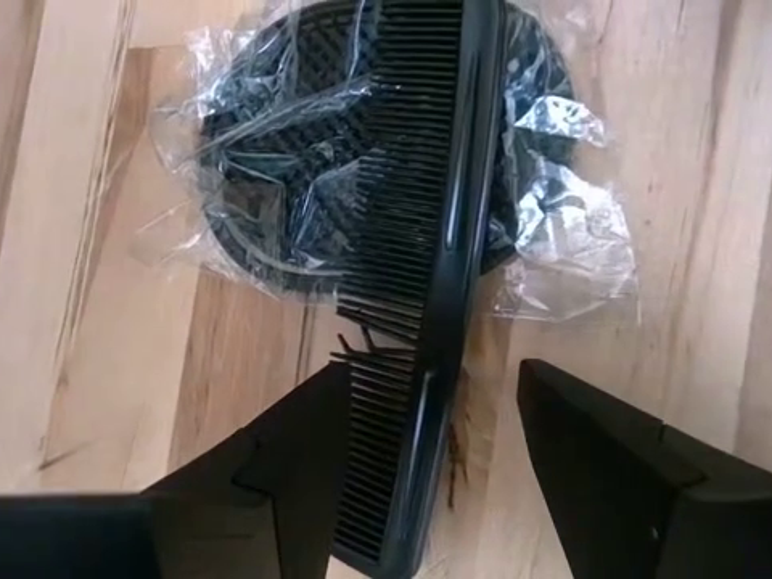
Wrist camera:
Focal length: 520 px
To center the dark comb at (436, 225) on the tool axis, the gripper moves 2 mm to the left and 30 mm up.
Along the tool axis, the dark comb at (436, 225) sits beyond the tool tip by 10 mm.
